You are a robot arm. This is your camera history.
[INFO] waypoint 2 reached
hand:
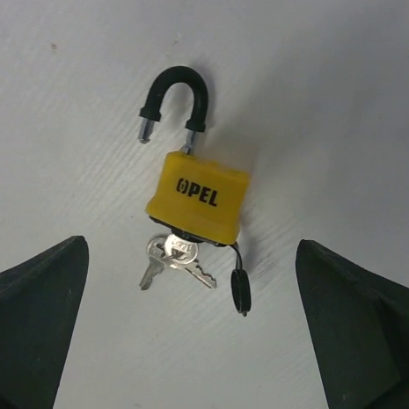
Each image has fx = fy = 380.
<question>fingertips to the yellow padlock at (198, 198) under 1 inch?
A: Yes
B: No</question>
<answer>B</answer>
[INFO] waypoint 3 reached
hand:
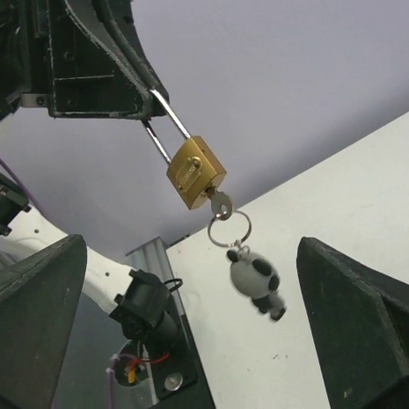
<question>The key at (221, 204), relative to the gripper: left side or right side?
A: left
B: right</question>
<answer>B</answer>
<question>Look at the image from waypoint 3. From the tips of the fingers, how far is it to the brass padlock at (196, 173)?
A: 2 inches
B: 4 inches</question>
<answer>A</answer>
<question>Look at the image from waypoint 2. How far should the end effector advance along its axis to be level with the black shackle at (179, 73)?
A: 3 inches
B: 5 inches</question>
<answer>A</answer>
